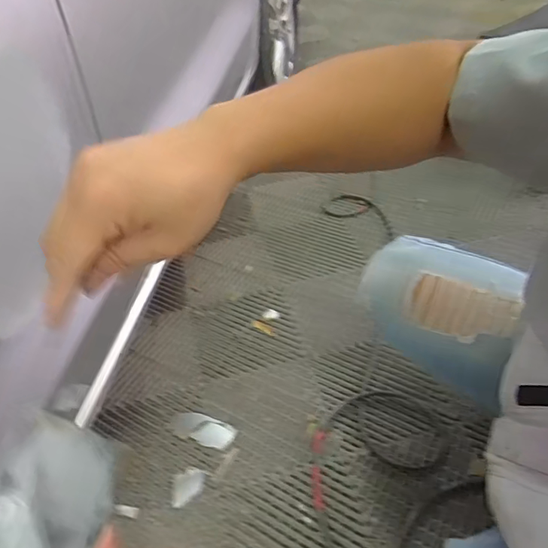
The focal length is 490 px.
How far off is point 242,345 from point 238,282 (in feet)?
0.582

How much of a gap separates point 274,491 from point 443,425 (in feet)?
0.951

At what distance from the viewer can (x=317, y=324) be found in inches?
38.65

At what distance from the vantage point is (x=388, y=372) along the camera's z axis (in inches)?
34.24

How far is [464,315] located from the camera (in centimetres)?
54.5

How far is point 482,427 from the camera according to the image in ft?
2.564

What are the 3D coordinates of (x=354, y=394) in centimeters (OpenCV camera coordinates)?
(13.9, 20.8, 84.6)

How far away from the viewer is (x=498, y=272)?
56.0 cm

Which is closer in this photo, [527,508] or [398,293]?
[527,508]

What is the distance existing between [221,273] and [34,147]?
2.400ft

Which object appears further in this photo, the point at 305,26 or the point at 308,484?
the point at 305,26

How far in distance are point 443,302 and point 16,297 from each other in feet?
1.409

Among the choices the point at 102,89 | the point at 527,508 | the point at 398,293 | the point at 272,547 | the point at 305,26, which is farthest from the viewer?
the point at 305,26

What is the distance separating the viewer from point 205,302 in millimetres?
1064

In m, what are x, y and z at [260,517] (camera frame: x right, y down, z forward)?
(-0.020, 0.363, 0.734)

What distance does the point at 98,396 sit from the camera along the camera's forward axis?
1.975ft

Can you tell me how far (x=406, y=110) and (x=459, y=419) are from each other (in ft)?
2.019

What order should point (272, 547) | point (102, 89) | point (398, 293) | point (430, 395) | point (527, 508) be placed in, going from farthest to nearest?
point (102, 89) > point (430, 395) > point (272, 547) > point (398, 293) > point (527, 508)

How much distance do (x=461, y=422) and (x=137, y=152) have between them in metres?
0.717

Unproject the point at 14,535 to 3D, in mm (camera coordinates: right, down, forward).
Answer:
(-108, 109, 206)

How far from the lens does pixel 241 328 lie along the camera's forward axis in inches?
39.38

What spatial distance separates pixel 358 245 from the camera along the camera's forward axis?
44.72 inches
